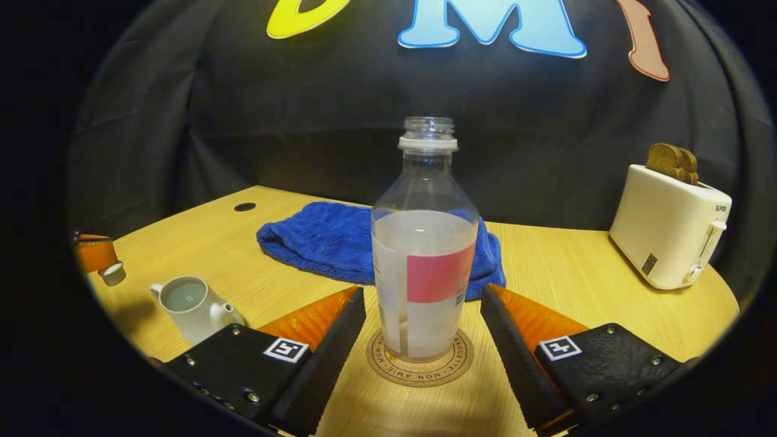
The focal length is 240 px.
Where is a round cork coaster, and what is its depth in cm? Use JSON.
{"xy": [411, 369], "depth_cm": 12.6}
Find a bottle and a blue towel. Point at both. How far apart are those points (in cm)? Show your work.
Bottle: at (425, 218), depth ≈ 10.8 cm
Blue towel: at (318, 240), depth ≈ 28.4 cm
Offset across the image ≈ 14.6 cm
Depth offset = 28.4 − 10.8 = 17.6 cm
Distance = √(offset across the image² + depth offset²) = √(14.6² + 17.6²) = 22.9 cm
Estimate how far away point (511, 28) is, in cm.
31.4
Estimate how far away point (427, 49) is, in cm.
36.8
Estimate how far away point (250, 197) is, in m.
0.531
